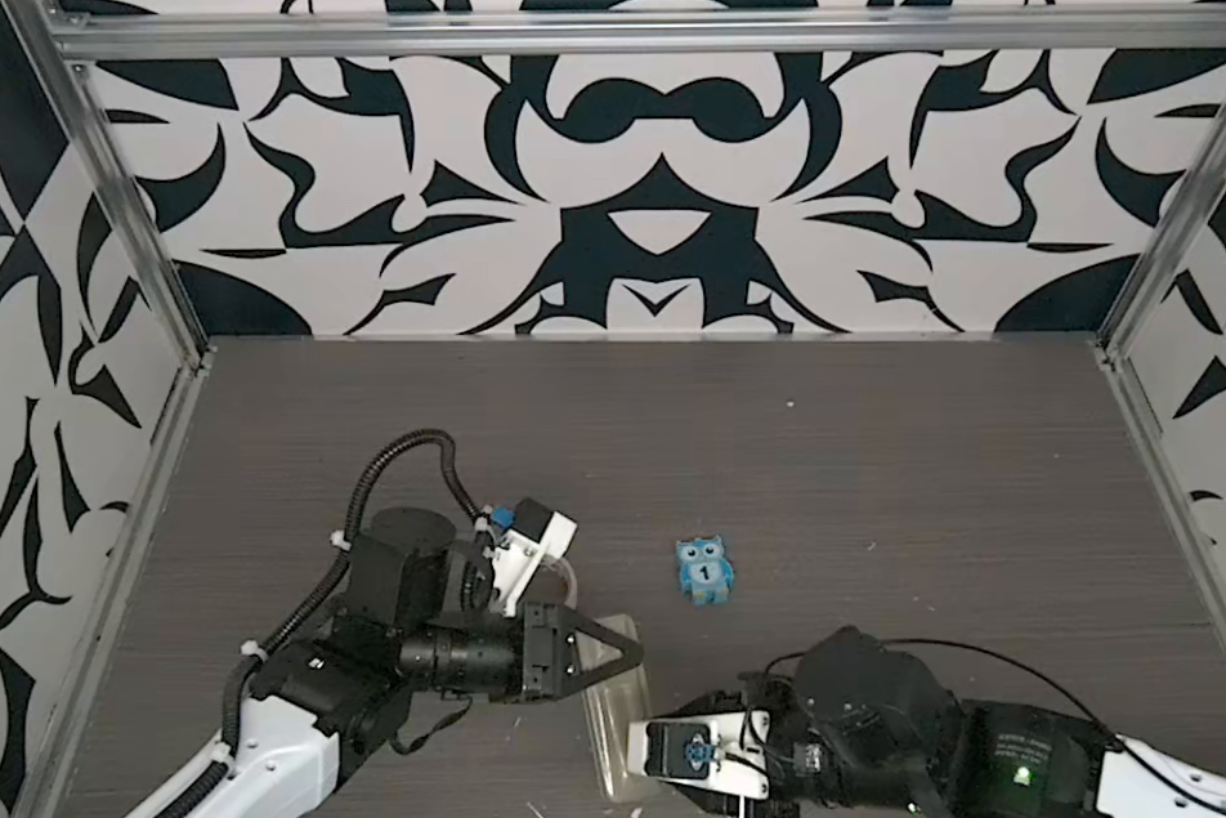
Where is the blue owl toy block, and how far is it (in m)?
(705, 566), 1.004 m
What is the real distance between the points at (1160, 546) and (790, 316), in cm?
50.1
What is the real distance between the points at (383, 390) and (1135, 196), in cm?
92.5
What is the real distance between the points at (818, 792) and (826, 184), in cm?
73.1
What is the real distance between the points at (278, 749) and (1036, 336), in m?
1.067
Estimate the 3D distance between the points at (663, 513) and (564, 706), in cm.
39.8
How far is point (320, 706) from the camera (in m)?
0.584
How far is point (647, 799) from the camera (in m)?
0.867
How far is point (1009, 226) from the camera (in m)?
1.148
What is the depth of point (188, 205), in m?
1.124
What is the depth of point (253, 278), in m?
1.210
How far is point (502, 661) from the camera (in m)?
0.677
